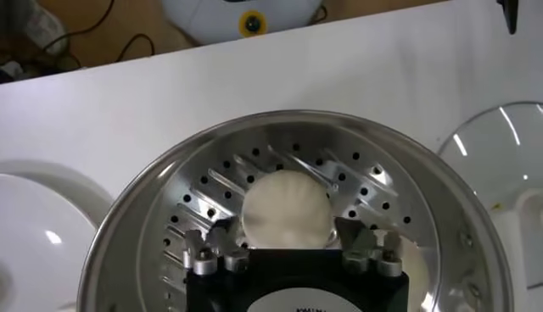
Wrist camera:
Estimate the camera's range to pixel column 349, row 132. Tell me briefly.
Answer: Depth: 24.1 centimetres.
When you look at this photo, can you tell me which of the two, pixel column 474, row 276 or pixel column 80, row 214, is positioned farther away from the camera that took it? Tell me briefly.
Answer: The more distant is pixel column 80, row 214.
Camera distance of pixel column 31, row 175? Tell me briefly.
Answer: 38.3 centimetres from the camera.
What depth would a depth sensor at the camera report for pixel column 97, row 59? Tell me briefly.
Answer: Approximately 104.9 centimetres.
